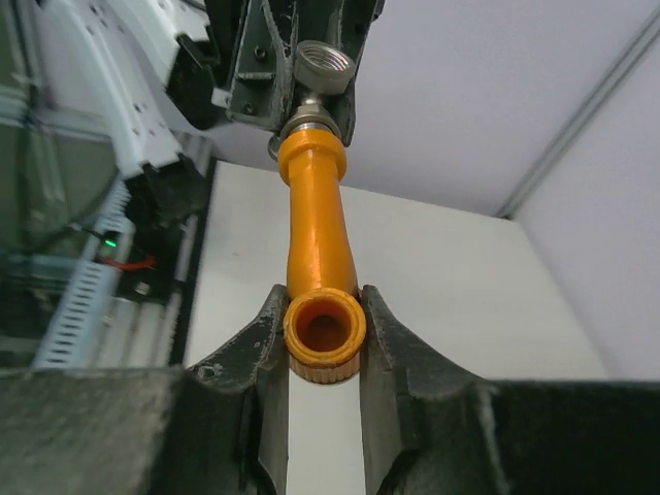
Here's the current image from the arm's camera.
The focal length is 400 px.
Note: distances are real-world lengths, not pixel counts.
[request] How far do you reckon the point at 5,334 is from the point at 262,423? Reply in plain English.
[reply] Around 536 millimeters, point to point.
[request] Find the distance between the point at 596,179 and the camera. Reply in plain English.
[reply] The depth is 789 millimeters.
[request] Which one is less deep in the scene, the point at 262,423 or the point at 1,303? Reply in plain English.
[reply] the point at 262,423
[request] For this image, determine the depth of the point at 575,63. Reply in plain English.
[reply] Depth: 754 millimeters.
